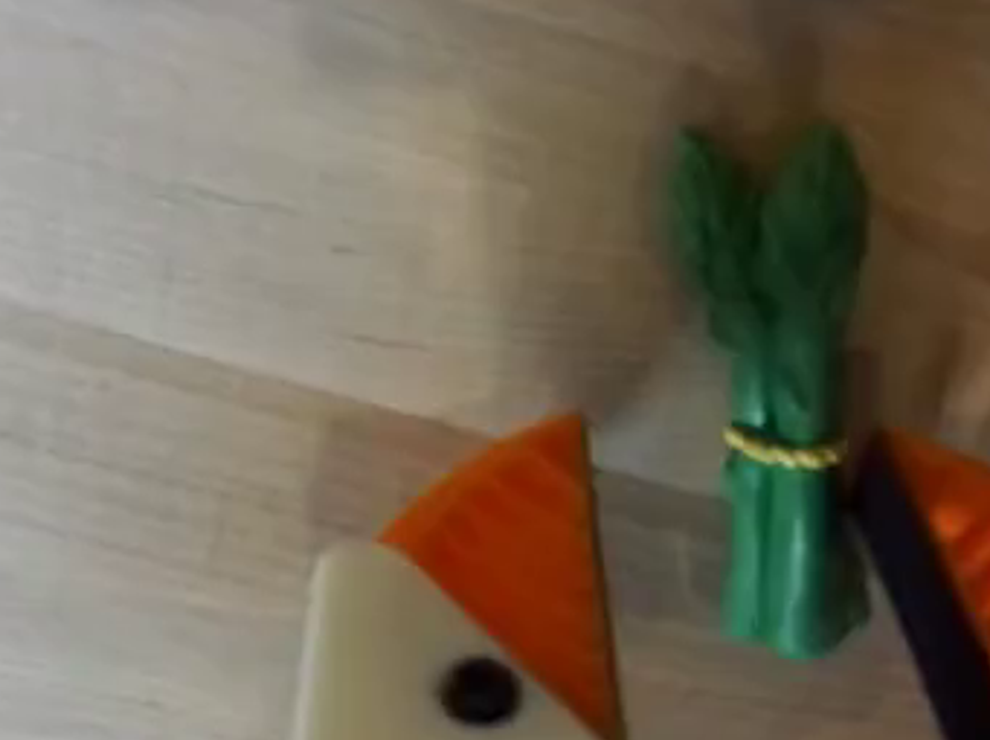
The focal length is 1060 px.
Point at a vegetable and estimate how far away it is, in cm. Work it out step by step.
Location: (779, 404)
Edges: (766, 177), (788, 656)
Apparent size = √((788 − 766)² + (656 − 177)²) = 480 px
Physical size ≈ 9.3 cm
Depth = focal length × physical size ÷ apparent size = 1060 × 9.3 ÷ 480 = 20.5 cm
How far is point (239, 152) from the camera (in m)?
0.185
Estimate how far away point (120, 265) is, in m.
0.189
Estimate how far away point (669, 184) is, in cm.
19.3
